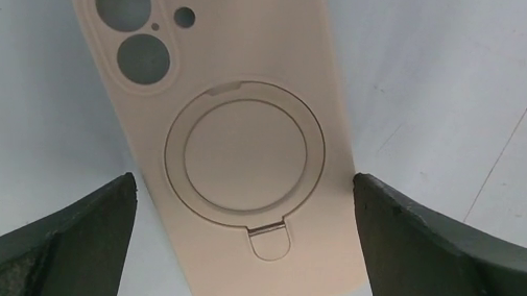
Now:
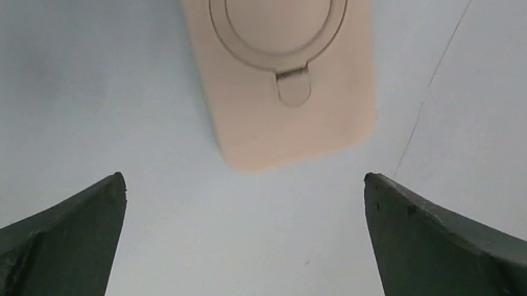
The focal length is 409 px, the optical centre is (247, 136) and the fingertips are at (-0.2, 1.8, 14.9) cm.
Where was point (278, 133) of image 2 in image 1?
[257, 285]
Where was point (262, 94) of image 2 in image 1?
[235, 249]
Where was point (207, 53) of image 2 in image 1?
[170, 214]
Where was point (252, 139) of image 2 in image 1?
[228, 290]
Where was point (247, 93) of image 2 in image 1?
[219, 249]
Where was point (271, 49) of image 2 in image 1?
[241, 207]
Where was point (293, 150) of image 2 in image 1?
out of view
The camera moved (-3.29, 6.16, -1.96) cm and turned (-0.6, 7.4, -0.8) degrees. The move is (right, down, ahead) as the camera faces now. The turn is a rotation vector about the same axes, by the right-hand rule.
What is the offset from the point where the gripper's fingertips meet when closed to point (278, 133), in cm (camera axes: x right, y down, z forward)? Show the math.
Same point in image 1: (257, 285)
Lens distortion: small
With the camera's turn undone = (257, 285) rotated by (0.6, -7.4, 0.8) degrees = (202, 281)
Disparity in y = 281 - 133 = 148 px
Pixels from centre = 281 - 136 = 145 px
Depth = (focal length · move down - pixels from centre · move ahead) / disparity = (409 · 6.16 - 145 · (-1.96)) / 148 = (2519.44 - (-284.2)) / 148 = 2803.64 / 148 = 18.9 cm
Right of the camera = (x - centre x) · depth / focal length = (278 - 247) · 18.9 / 409 = 1.4 cm
Down from the camera = (y - centre y) · depth / focal length = (133 - 136) · 18.9 / 409 = -0.1 cm
From the fingertips = (right, down, depth) - fingertips = (1.4, -0.1, 18.9) - (-0.2, 1.8, 14.9) = (1.6, -1.9, 4.0) cm
Between the fingers? no
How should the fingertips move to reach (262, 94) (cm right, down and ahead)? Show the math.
Same point in image 1: (235, 249)
Lens distortion: small
With the camera's turn undone = (235, 249) rotated by (0.6, -7.4, 0.8) degrees = (180, 245)
Disparity in y = 245 - 94 = 151 px
Pixels from centre = 245 - 136 = 109 px
Depth = (focal length · move down - pixels from centre · move ahead) / disparity = (409 · 6.16 - 109 · (-1.96)) / 151 = (2519.44 - (-213.64)) / 151 = 2733.08 / 151 = 18.1 cm
Right of the camera = (x - centre x) · depth / focal length = (262 - 247) · 18.1 / 409 = 0.7 cm
Down from the camera = (y - centre y) · depth / focal length = (94 - 136) · 18.1 / 409 = -1.9 cm
From the fingertips = (right, down, depth) - fingertips = (0.7, -1.9, 18.1) - (-0.2, 1.8, 14.9) = (0.9, -3.7, 3.2) cm
Between the fingers? no
